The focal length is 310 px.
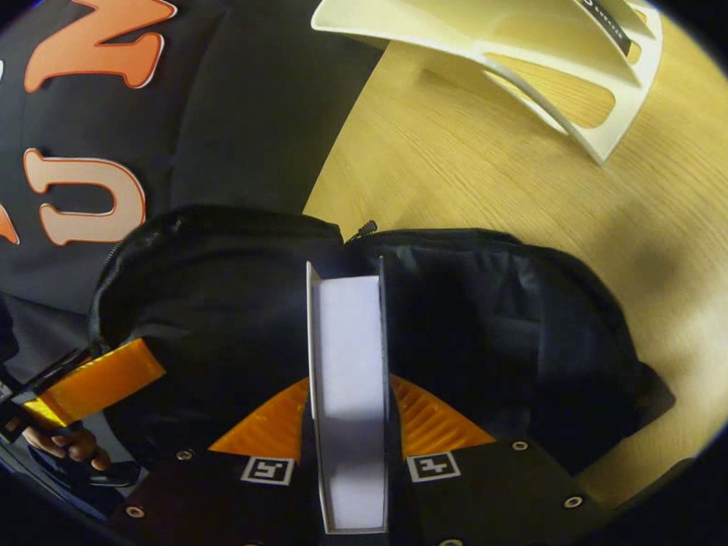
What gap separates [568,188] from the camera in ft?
0.616

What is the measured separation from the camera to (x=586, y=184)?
17.2 centimetres

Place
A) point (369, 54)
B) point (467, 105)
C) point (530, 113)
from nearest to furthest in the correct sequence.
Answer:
point (530, 113) < point (467, 105) < point (369, 54)

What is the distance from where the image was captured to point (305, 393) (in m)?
0.127

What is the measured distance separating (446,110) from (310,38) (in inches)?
11.34

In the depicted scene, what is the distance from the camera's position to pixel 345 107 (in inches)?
19.35

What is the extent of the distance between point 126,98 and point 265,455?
0.587 m

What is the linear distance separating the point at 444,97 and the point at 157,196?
1.882ft

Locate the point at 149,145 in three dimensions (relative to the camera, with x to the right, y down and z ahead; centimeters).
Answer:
(-39.1, -26.5, 39.5)

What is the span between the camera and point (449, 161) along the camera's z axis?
308mm

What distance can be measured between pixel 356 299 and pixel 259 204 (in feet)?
1.929

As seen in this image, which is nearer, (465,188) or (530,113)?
(530,113)

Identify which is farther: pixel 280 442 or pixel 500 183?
pixel 500 183

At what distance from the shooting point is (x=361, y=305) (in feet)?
0.431

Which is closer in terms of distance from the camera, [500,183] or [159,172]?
[500,183]

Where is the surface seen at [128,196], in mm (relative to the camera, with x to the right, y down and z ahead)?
(-489, -177, 458)

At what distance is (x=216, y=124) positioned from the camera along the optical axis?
0.425m

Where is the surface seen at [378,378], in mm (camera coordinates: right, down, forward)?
(7, 52, 121)

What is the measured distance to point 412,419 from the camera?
0.336 ft

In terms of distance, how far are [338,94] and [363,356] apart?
53.7 cm

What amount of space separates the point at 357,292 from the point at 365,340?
0.025 meters

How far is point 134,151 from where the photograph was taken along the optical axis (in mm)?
388

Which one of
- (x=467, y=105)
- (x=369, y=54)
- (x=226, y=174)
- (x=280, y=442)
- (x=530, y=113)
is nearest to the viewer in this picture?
(x=280, y=442)
